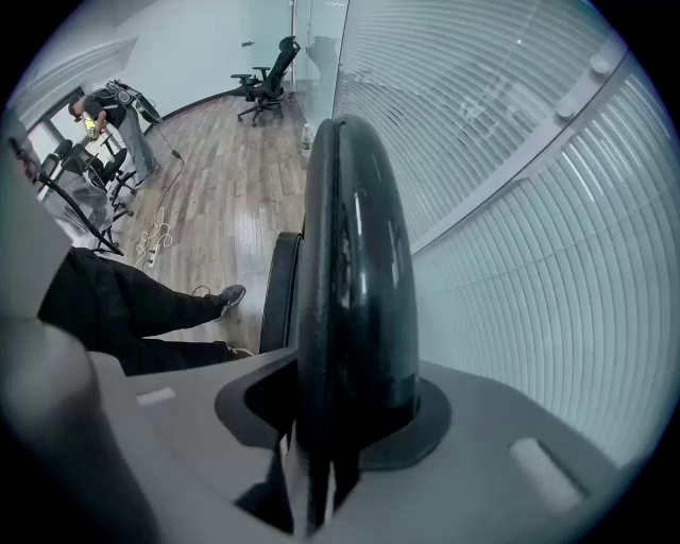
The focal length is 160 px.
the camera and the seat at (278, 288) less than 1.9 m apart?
yes
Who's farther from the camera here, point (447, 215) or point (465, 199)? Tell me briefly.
Point (447, 215) is more distant.
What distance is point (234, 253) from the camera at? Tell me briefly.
1.047 m.
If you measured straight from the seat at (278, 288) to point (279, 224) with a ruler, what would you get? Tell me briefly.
Around 0.538 m, point to point.
